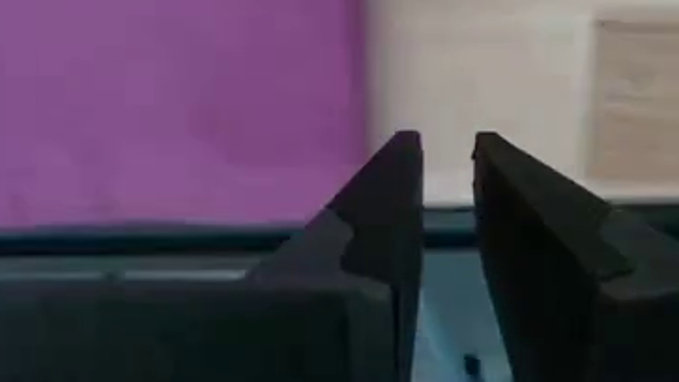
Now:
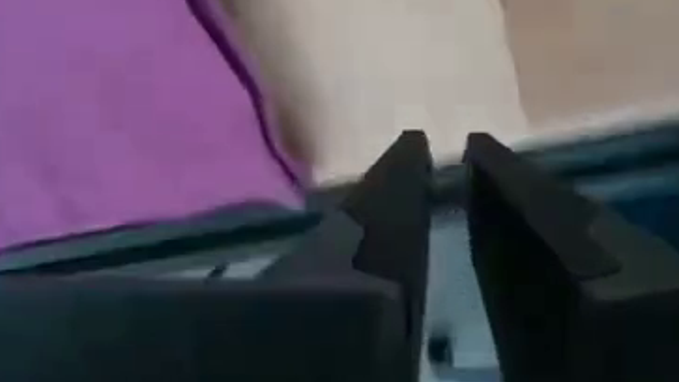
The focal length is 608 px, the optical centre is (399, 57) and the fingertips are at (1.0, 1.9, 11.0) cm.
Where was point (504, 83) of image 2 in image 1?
[577, 139]
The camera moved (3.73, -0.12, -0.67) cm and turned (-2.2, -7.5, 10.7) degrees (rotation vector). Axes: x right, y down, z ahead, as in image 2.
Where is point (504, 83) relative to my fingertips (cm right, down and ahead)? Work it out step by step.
Same point in image 1: (577, 139)
Lens distortion: small
With the camera's turn undone = (577, 139) rotated by (2.2, 7.5, -10.7) degrees = (677, 75)
Disparity in x = 677 - 504 = 173 px
Pixels from centre = 677 - 399 = 278 px
Depth = (focal length * move right - pixels from centre * move ahead) / disparity = (608 * 3.73 - 278 * (-0.67)) / 173 = (2267.84 - (-186.26)) / 173 = 2454.1 / 173 = 14.2 cm
Right of the camera = (x - centre x) * depth / focal length = (504 - 399) * 14.2 / 608 = 2.5 cm
Down from the camera = (y - centre y) * depth / focal length = (83 - 57) * 14.2 / 608 = 0.6 cm
Offset = (right, down, depth) - fingertips = (2.5, 0.6, 14.2) - (1.0, 1.9, 11.0) = (1.5, -1.3, 3.2) cm
Would closing now pinch that exact spot? no
